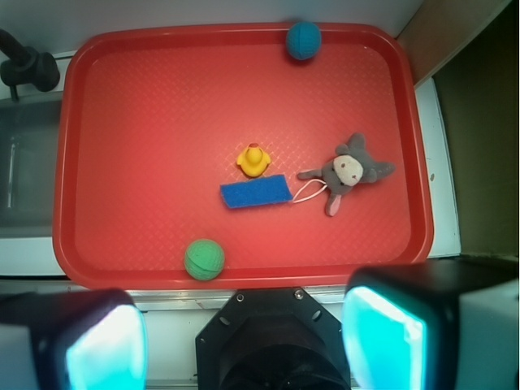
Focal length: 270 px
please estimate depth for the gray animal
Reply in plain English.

Depth: 267mm.

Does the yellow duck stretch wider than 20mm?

yes

